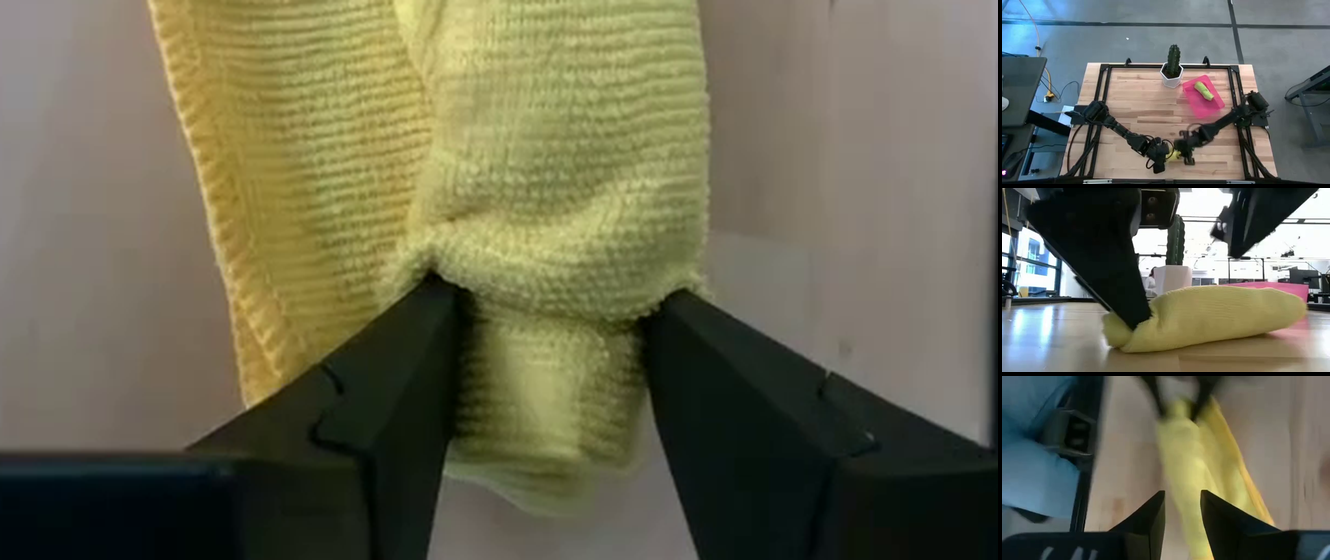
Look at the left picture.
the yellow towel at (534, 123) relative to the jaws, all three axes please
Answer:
0.5 cm to the left / 3.2 cm up / 0.6 cm back
